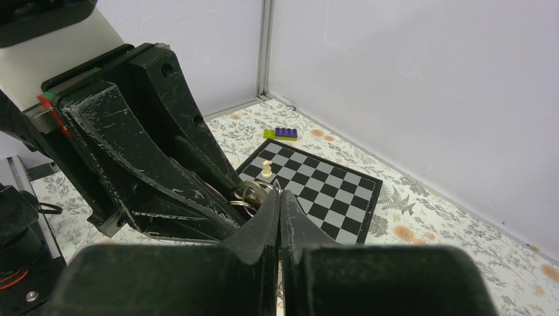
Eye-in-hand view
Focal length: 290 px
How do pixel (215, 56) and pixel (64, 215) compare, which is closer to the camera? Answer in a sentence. The nearer one is pixel (64, 215).
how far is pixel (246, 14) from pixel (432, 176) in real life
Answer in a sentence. It comes to 70.8 centimeters.
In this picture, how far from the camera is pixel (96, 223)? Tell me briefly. Estimated at 16.8 centimeters.
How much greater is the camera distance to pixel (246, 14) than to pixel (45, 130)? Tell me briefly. Approximately 74.4 centimeters.
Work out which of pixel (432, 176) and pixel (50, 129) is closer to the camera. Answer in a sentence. Pixel (50, 129) is closest.
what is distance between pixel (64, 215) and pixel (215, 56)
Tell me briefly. roughly 57.8 centimeters
